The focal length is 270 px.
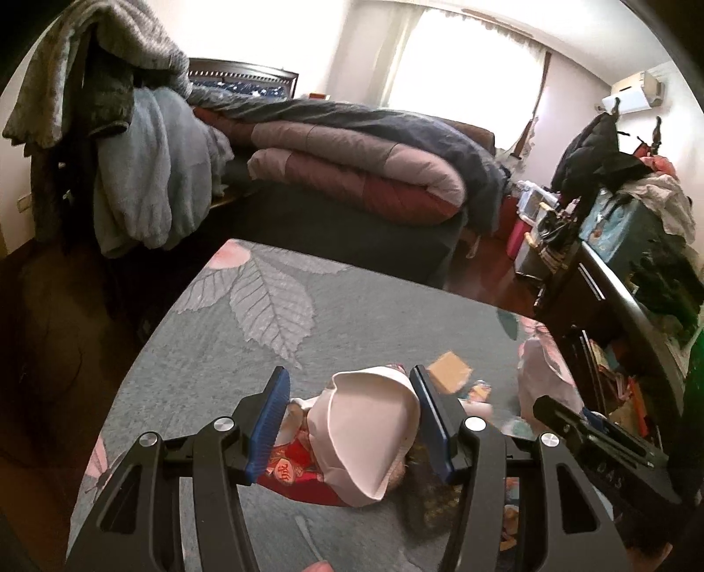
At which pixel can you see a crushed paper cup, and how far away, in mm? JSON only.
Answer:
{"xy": [370, 434], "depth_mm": 85}

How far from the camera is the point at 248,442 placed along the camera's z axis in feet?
0.22

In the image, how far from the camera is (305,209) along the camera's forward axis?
635 millimetres

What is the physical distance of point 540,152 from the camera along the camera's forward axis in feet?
6.67

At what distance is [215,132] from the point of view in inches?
20.49

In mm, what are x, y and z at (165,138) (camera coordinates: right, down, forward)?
(-357, -320, 364)

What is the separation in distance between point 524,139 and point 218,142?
118.21 inches

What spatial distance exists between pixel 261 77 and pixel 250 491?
9.343 ft

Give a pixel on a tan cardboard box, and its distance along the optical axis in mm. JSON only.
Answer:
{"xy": [450, 372], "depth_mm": 252}

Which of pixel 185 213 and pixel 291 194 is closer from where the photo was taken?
pixel 185 213

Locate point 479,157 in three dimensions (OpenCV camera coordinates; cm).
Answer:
(27.4, -30.2, 45.4)

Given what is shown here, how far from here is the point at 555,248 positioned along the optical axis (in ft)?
4.58

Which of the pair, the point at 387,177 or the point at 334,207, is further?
the point at 334,207

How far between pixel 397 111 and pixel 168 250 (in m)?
0.63

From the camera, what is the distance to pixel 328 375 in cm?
24.1

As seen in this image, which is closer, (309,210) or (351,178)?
(351,178)

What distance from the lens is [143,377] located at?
0.18 meters

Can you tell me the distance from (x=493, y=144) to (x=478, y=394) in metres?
0.67

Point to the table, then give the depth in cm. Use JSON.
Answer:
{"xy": [387, 317], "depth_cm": 32.4}

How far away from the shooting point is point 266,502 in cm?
14.3
